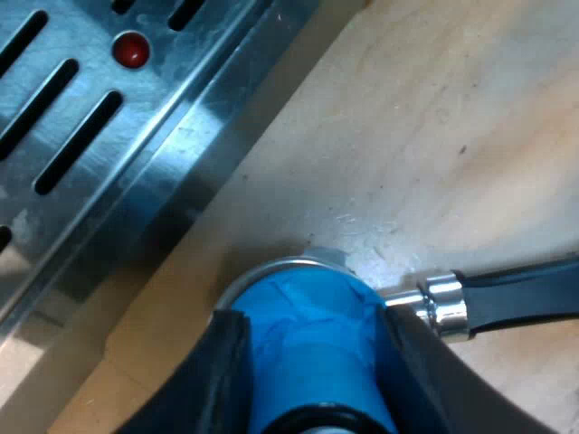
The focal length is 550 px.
Along the camera's viewing axis, the spot at 337,69 is 8.8 inches out.
From where the picture was taken, the spot at 67,398 is about 7.4 inches away.
The depth at the spot at 336,259 is 8.5 inches.
The spot at 221,229 has a depth from the camera of 8.5 inches.
